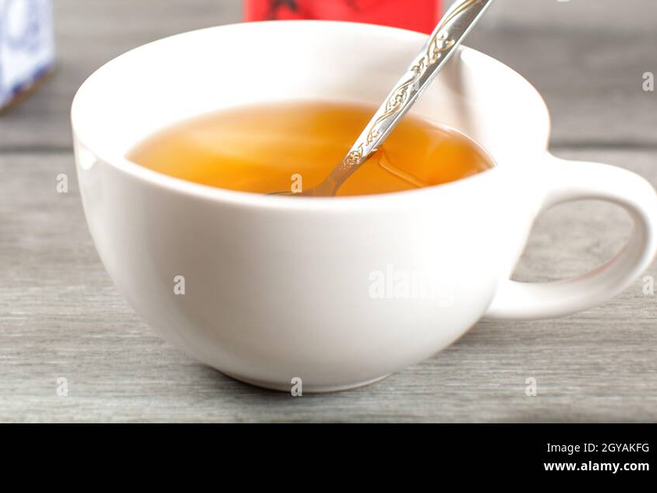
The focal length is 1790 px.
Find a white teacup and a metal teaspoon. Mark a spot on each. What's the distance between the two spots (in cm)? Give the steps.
White teacup: pixel (347, 245), depth ≈ 39.0 cm
Metal teaspoon: pixel (428, 59), depth ≈ 45.3 cm
Difference across the image ≈ 5.0 cm
Depth difference = 45.3 − 39.0 = 6.3 cm
Straight-line distance = √(difference across the image² + depth difference²) = √(5.0² + 6.3²) = 8.0 cm
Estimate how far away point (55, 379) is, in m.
0.438
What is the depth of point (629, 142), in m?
0.545
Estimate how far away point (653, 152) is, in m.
0.538
